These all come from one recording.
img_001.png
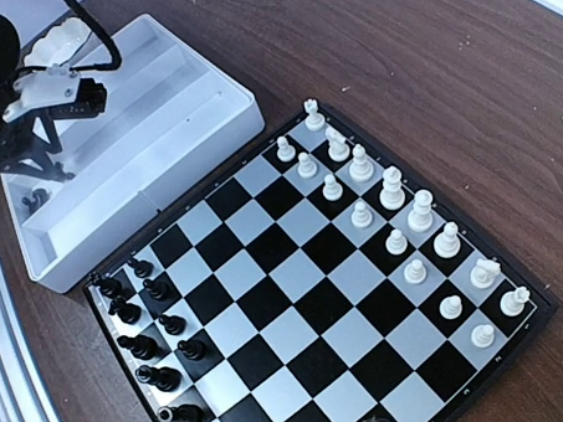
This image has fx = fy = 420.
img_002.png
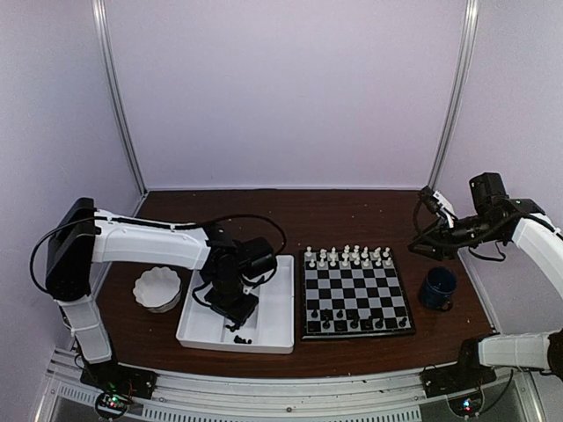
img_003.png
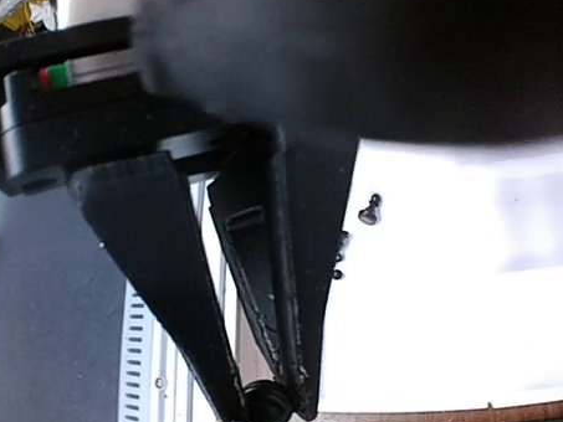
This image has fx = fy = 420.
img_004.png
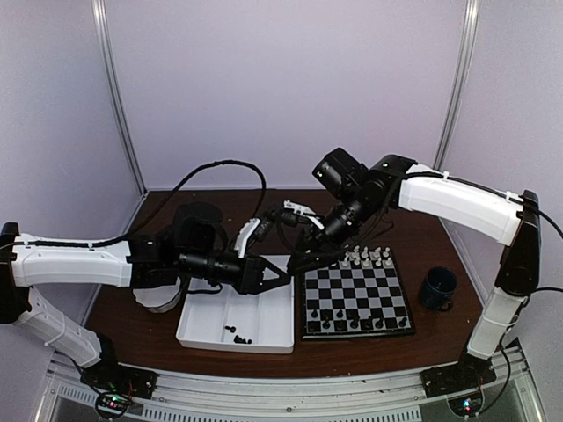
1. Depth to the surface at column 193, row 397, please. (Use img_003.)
The surface at column 193, row 397 sits 337 millimetres from the camera.
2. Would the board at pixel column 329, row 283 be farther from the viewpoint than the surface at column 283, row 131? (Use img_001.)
no
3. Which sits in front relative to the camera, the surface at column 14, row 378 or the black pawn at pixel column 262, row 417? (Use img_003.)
For the surface at column 14, row 378 versus the black pawn at pixel column 262, row 417, closer to the camera is the black pawn at pixel column 262, row 417.
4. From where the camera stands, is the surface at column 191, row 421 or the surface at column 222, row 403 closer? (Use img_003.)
Comparing the surface at column 191, row 421 with the surface at column 222, row 403, the nearer to the camera is the surface at column 222, row 403.
